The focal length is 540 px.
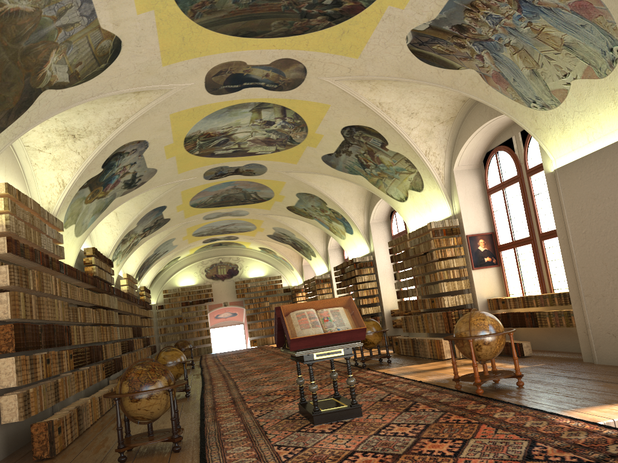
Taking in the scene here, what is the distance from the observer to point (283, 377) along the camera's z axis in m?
15.8

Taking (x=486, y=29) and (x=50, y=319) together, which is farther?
(x=50, y=319)

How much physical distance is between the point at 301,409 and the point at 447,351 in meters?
6.46

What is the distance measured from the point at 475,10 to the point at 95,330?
13.1 meters

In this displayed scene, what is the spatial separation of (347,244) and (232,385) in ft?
37.5

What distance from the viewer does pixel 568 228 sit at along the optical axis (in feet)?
35.6

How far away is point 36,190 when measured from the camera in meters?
13.0

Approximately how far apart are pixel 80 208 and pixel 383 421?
35.0 feet

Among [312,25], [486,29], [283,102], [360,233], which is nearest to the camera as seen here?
[486,29]

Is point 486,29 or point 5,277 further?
point 486,29

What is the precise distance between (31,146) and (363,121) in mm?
8400

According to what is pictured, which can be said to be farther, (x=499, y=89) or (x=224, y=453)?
(x=499, y=89)

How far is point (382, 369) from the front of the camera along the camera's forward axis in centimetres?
1447

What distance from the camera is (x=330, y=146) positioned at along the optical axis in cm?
1721

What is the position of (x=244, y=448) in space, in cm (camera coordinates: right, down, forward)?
(-91, 291, 754)

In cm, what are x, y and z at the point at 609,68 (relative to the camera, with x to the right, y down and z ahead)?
(500, -289, 890)

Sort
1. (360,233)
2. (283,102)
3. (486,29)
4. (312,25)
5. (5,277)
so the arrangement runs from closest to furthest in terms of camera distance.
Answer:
(5,277) < (486,29) < (312,25) < (283,102) < (360,233)

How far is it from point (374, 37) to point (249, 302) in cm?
2919

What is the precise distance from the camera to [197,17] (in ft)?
32.0

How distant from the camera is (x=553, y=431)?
6219mm

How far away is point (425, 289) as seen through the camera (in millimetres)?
16062

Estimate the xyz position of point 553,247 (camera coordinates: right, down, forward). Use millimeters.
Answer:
(5887, 127, 12873)

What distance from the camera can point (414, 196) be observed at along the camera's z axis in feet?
56.3
